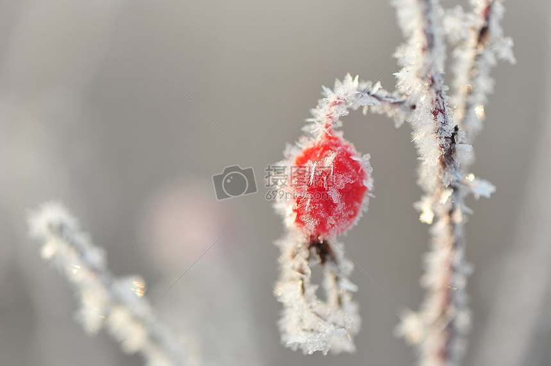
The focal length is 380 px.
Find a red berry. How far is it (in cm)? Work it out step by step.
Location: (328, 187)
Endpoints: (321, 238), (337, 133)
Span in the image = sqrt((337 - 321)^2 + (238 - 133)^2) = 106 px
Real span: about 1.5 cm
Depth = focal length * real span / span in the image = 380 * 1.5 / 106 = 5.4 cm
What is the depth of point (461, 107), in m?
0.064
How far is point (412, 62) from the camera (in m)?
0.053
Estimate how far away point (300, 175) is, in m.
0.055
